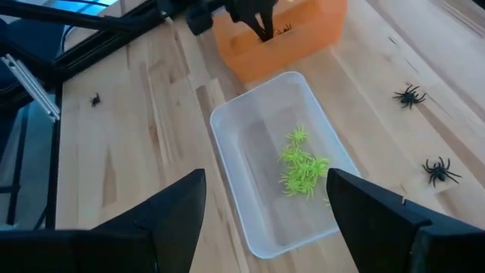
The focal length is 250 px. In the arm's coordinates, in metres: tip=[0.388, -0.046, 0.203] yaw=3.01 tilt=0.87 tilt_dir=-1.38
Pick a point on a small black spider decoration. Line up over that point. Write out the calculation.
Small black spider decoration: at (408, 97)
Where the gripper would land: (320, 226)
Offset right in the image ≈ 0.126 m
Offset up in the image ≈ 0.148 m
Image right, in the arm's axes = (cos(yaw), sin(yaw)) = (cos(3.01), sin(3.01)) = (-0.991, 0.131)
Image up, in the arm's axes = (-sin(yaw), cos(yaw)) = (-0.131, -0.991)
Move = offset right × image right + offset up × image up = 0.126 × (-0.991, 0.131) + 0.148 × (-0.131, -0.991) = (-0.144, -0.130) m
New position = tip + move = (0.388, -0.046) + (-0.144, -0.130) = (0.244, -0.176) m
Length of the move = √((-0.144)² + (-0.130)²) = 0.194 m
Lined up before moving (within 0.02 m)? 0.194 ≥ 0.02, so no
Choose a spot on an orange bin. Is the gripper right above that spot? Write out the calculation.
Orange bin: at (255, 58)
Where the gripper would land: (320, 226)
Offset right in the image ≈ -0.057 m
Offset up in the image ≈ 0.225 m
Image right, in the arm's axes = (cos(yaw), sin(yaw)) = (cos(3.01), sin(3.01)) = (-0.991, 0.131)
Image up, in the arm's axes = (-sin(yaw), cos(yaw)) = (-0.131, -0.991)
Move = offset right × image right + offset up × image up = -0.057 × (-0.991, 0.131) + 0.225 × (-0.131, -0.991) = (0.027, -0.230) m
New position = tip + move = (0.388, -0.046) + (0.027, -0.230) = (0.415, -0.276) m
Length of the move = √(0.027² + (-0.230)²) = 0.232 m
Lined up (within 0.02 m)? 0.232 ≥ 0.02, so no
